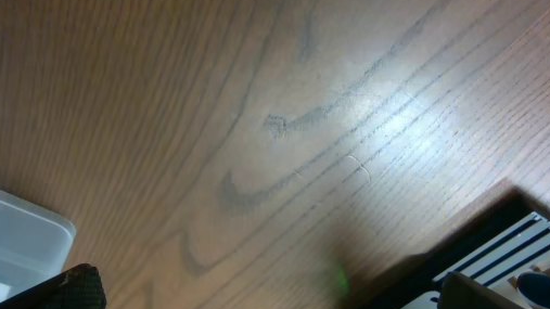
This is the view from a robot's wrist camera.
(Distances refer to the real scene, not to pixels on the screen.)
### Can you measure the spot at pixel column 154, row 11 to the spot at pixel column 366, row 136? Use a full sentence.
The Euclidean distance from the spot at pixel column 154, row 11 to the spot at pixel column 366, row 136 measures 154 millimetres.

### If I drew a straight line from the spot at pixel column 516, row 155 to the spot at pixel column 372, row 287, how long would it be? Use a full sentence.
The straight-line distance between the spot at pixel column 516, row 155 and the spot at pixel column 372, row 287 is 178 millimetres.

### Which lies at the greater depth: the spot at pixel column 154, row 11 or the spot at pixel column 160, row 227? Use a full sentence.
Between the spot at pixel column 154, row 11 and the spot at pixel column 160, row 227, the greater distance from the camera belongs to the spot at pixel column 160, row 227.

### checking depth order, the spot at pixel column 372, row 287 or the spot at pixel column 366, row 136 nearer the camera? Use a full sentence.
In the depth comparison of the spot at pixel column 372, row 287 and the spot at pixel column 366, row 136, the closer one is the spot at pixel column 366, row 136.

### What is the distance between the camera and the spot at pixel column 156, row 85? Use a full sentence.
Looking through the camera, the spot at pixel column 156, row 85 is about 219 millimetres away.

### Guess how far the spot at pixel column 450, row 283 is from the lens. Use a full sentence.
The range from the camera to the spot at pixel column 450, row 283 is 90 millimetres.

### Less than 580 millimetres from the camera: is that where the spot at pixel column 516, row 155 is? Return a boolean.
true

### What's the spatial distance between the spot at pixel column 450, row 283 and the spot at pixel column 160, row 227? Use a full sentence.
The real-world distance between the spot at pixel column 450, row 283 and the spot at pixel column 160, row 227 is approximately 248 millimetres.

